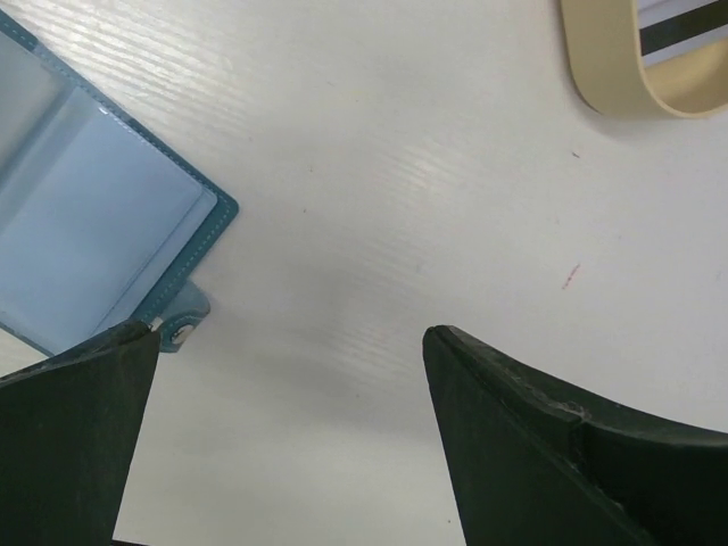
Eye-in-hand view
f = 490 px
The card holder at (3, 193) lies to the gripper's left.
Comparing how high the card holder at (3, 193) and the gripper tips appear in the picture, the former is higher.
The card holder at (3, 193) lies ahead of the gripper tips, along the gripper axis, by 69 millimeters.
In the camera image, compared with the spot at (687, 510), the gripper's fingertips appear higher.
